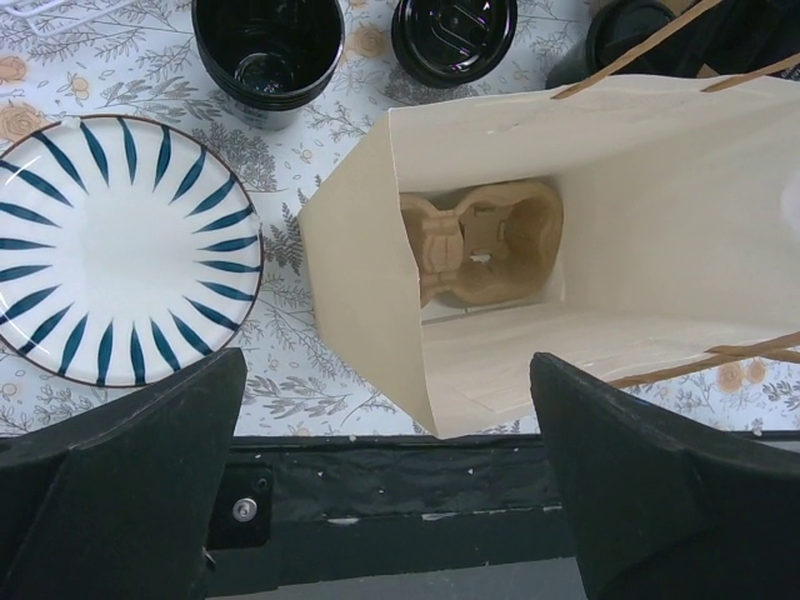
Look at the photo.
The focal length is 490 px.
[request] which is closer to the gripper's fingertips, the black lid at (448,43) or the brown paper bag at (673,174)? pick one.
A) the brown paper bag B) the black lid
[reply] A
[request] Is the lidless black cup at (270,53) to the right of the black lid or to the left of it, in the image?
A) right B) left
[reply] B
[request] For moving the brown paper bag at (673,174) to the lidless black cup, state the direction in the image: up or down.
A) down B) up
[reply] B
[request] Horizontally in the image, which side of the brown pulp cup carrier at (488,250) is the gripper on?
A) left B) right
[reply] A
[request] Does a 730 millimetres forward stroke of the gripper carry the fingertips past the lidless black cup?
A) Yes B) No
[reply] A
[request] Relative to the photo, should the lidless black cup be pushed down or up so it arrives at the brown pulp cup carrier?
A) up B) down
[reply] B
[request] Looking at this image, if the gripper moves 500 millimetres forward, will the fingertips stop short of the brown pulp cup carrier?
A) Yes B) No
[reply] B
